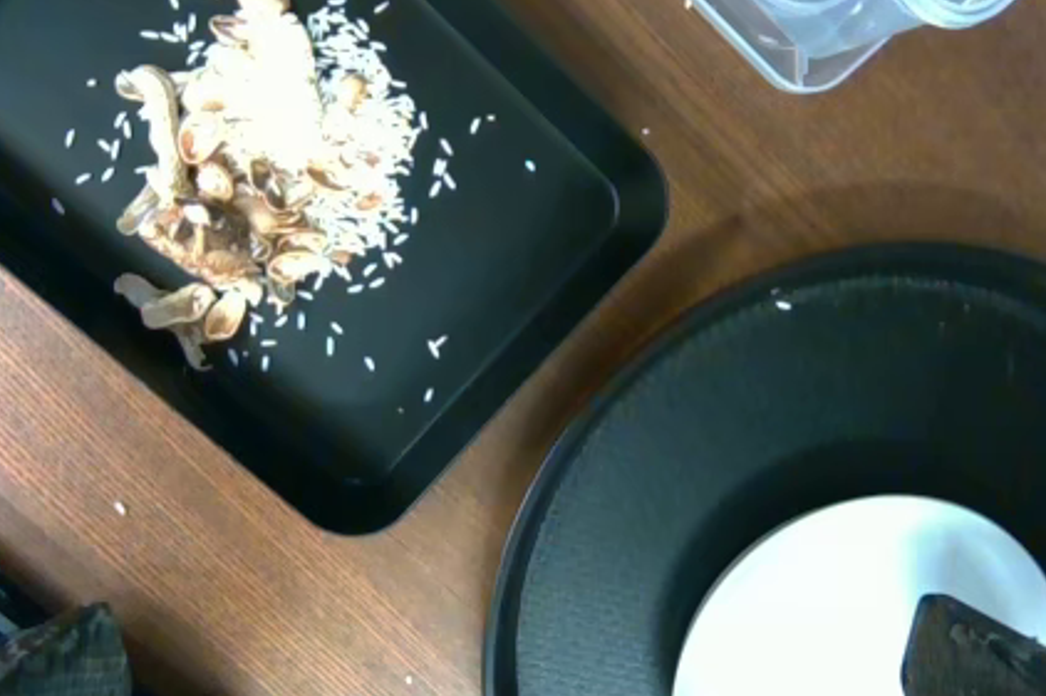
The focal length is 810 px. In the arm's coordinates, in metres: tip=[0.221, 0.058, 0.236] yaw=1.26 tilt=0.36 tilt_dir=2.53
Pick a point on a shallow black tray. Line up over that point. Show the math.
Shallow black tray: at (11, 1)
Spot straight below the gripper: (454, 374)
Offset right in the image ≈ -0.170 m
Offset up in the image ≈ 0.144 m
Image right, in the arm's axes = (cos(yaw), sin(yaw)) = (cos(1.26), sin(1.26)) = (0.306, 0.952)
Image up, in the arm's axes = (-sin(yaw), cos(yaw)) = (-0.952, 0.306)
Move = offset right × image right + offset up × image up = -0.170 × (0.306, 0.952) + 0.144 × (-0.952, 0.306) = (-0.189, -0.118) m
New position = tip + move = (0.221, 0.058) + (-0.189, -0.118) = (0.032, -0.060) m
Distance to move = √((-0.189)² + (-0.118)²) = 0.223 m
Lined up already (within 0.02 m)? 0.223 ≥ 0.02, so no
